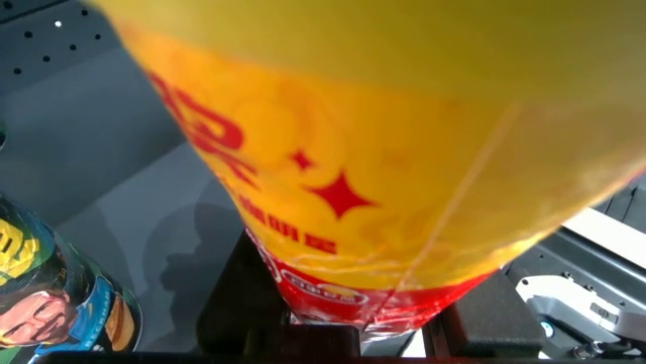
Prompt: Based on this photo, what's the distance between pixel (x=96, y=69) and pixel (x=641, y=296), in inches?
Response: It comes to 25.8 inches.

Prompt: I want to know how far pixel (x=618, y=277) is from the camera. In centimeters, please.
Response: The depth is 40.3 centimeters.

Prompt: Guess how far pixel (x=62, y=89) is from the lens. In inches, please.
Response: It's about 11.5 inches away.

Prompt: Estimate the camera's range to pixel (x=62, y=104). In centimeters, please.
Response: 28.4 centimeters, roughly.

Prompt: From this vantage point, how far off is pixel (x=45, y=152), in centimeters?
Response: Around 26.1 centimeters.

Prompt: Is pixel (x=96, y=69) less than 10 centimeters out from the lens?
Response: No.

